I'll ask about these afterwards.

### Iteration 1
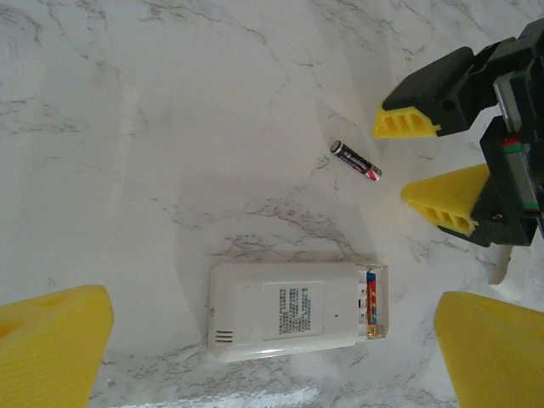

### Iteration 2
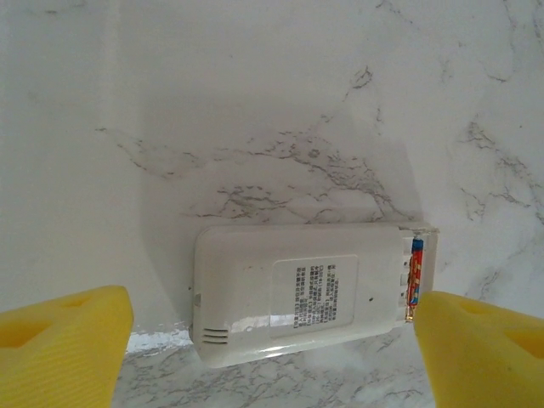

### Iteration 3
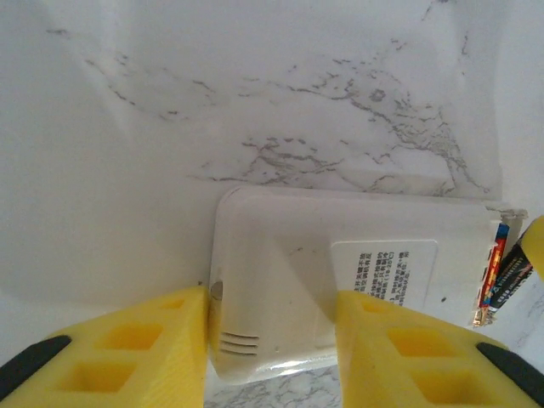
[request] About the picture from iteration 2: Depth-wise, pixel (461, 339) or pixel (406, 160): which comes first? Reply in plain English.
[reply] Pretty sure it's pixel (461, 339).
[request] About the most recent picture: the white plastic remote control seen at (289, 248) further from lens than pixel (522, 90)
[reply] no
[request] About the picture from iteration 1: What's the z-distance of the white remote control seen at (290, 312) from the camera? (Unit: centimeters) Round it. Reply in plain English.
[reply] About 19cm from the camera.
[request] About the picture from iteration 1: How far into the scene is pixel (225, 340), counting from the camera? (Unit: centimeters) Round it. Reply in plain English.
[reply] 18cm, roughly.
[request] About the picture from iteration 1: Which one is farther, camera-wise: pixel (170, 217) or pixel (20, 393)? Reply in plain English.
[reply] Pixel (170, 217).
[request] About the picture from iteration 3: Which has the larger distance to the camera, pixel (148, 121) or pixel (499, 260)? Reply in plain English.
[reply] That's pixel (499, 260).
